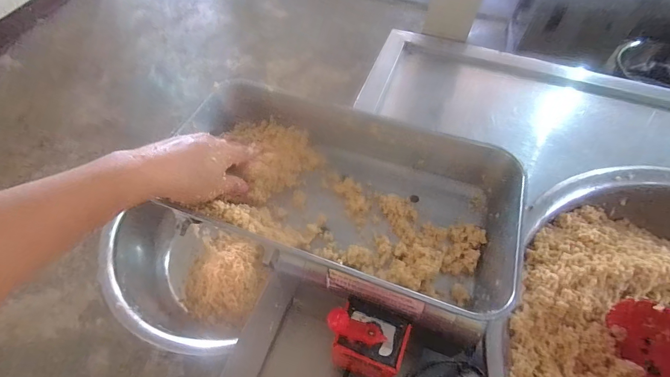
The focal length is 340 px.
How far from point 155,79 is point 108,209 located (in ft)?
6.744

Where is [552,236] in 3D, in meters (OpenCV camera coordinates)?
(0.296, 0.065, 0.459)

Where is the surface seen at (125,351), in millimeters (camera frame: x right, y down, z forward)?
(-758, 589, 1222)

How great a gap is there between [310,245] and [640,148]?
0.847 m

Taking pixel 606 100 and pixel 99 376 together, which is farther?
pixel 99 376

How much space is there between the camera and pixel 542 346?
38.0cm

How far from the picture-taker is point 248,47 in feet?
7.267

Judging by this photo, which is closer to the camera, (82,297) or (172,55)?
(82,297)

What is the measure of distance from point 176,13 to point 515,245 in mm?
2772

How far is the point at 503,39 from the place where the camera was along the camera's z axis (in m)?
2.303

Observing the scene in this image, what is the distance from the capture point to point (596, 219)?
19.99 inches

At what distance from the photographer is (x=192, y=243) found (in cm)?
97.2

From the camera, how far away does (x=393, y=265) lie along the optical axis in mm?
360

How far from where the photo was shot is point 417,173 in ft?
1.422

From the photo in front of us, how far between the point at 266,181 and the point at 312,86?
5.235 ft

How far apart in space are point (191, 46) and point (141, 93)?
51.7cm

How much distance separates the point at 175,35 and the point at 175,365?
203.7cm

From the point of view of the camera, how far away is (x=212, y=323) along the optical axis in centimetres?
83.4

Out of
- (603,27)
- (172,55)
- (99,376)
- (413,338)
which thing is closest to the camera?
(413,338)

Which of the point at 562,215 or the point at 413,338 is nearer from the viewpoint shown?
the point at 562,215

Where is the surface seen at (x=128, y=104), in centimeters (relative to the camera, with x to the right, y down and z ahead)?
(-116.0, -47.4, 189.3)

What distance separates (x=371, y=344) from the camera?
1.192ft

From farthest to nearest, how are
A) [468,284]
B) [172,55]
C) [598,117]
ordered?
1. [172,55]
2. [598,117]
3. [468,284]
